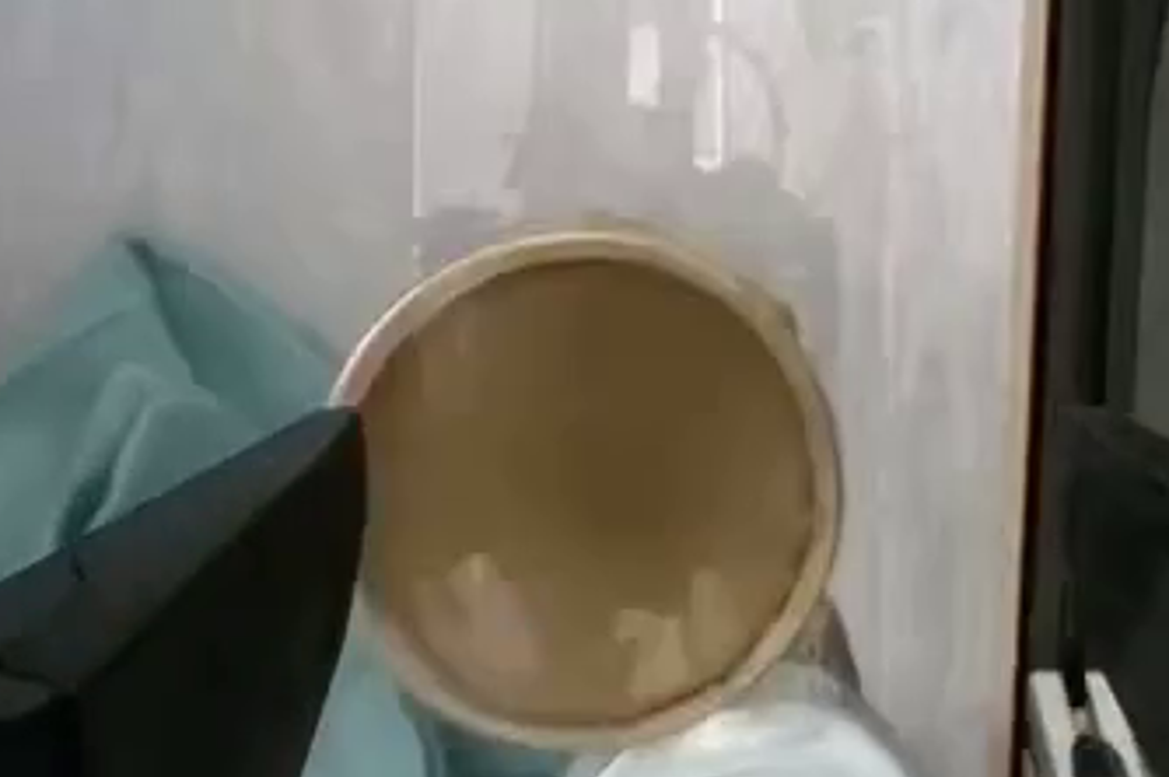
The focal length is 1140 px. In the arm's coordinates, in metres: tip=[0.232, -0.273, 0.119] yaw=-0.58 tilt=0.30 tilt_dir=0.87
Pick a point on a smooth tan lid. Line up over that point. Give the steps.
Smooth tan lid: at (558, 572)
Spot straight below the gripper: (645, 326)
Gap right in the image ≈ -0.016 m
Gap up in the image ≈ -0.017 m
Image right, in the arm's axes = (cos(yaw), sin(yaw)) = (cos(-0.58), sin(-0.58)) = (0.836, -0.548)
Image up, in the arm's axes = (-sin(yaw), cos(yaw)) = (0.548, 0.836)
Move = gap right × image right + gap up × image up = -0.016 × (0.836, -0.548) + (-0.017) × (0.548, 0.836) = (-0.023, -0.005) m
New position = tip + move = (0.232, -0.273) + (-0.023, -0.005) = (0.209, -0.278) m
Length of the move = √((-0.023)² + (-0.005)²) = 0.024 m
Lined up before moving (within 0.02 m)? 0.024 ≥ 0.02, so no
